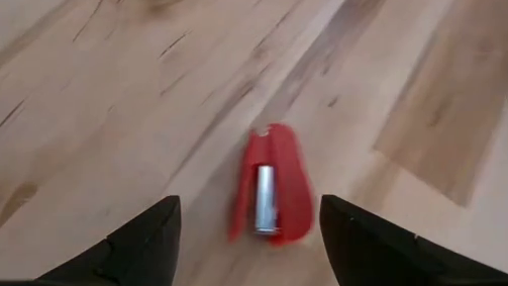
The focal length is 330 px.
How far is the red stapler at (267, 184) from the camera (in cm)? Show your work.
Physical span ≈ 2.3 cm
Edge pixels: (240, 179), (311, 192)
Span in the image = √((311 − 240)² + (192 − 179)²) = 72 px
Depth = focal length × physical span / span in the image = 330 × 2.3 / 72 = 10.5 cm
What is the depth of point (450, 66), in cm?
15.4
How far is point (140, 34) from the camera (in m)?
0.136
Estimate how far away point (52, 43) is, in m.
0.129
